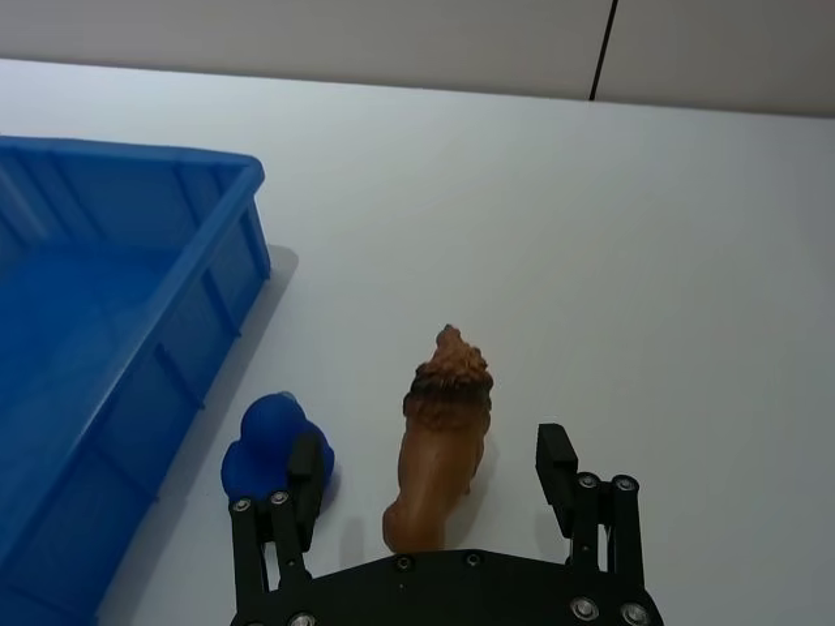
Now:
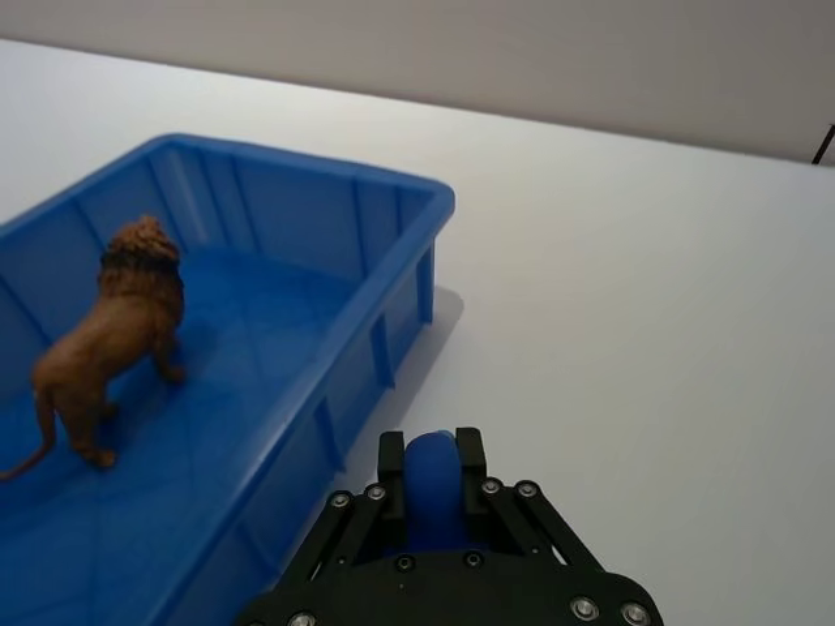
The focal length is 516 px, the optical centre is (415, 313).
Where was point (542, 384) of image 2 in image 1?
[366, 313]
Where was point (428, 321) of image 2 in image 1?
[267, 277]
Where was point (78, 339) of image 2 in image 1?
out of view
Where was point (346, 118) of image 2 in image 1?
[177, 100]
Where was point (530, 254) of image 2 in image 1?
[355, 208]
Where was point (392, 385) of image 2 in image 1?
[238, 334]
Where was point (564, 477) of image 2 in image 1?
[384, 381]
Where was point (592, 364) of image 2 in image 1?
[407, 291]
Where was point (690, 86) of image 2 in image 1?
[481, 44]
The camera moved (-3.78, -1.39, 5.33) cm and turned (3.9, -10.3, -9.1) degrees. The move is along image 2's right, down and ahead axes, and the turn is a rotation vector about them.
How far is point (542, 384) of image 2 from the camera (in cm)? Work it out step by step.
In image 1: (366, 313)
Lens distortion: small
Without the rotation = (366, 313) rotated by (-3.9, 10.3, 9.1) degrees = (456, 348)
Parallax in x = 456 - 542 = -86 px
Pixels from centre = 456 - 415 = 41 px
Depth = (focal length * move right - pixels from centre * move ahead) / parallax = (516 * (-3.78) - 41 * 5.33) / (-86) = (-1950.48 - 218.53) / (-86) = -2169.01 / (-86) = 25.2 cm
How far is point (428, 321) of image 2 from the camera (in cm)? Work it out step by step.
In image 1: (267, 277)
Lens distortion: small
Without the rotation = (267, 277) rotated by (-3.9, 10.3, 9.1) degrees = (368, 298)
Parallax in x = 368 - 428 = -60 px
Pixels from centre = 368 - 415 = -47 px
Depth = (focal length * move right - pixels from centre * move ahead) / parallax = (516 * (-3.78) - (-47) * 5.33) / (-60) = (-1950.48 - (-250.51)) / (-60) = -1699.97 / (-60) = 28.3 cm
